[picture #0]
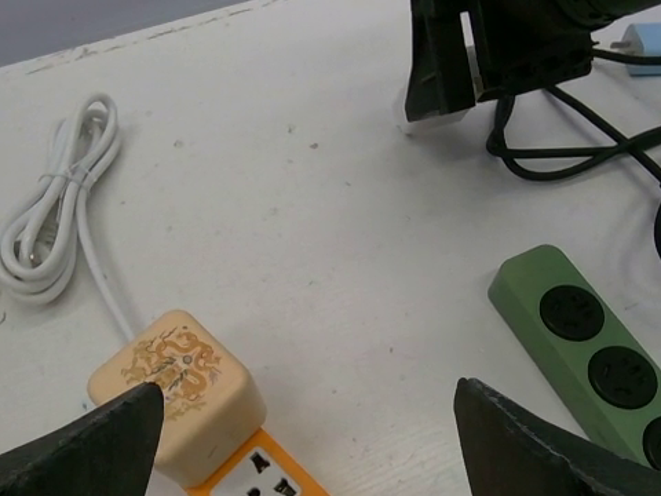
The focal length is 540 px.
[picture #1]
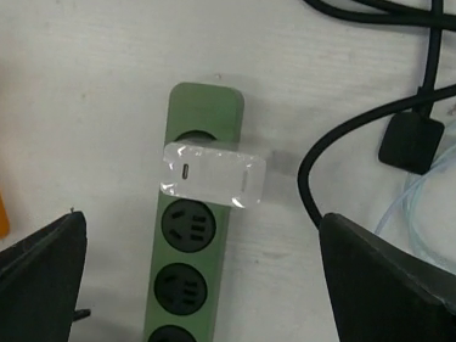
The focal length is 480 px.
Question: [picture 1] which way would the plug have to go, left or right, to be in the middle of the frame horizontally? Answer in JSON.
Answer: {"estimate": "left"}

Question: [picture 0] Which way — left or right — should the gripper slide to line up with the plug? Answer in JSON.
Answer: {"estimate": "left"}

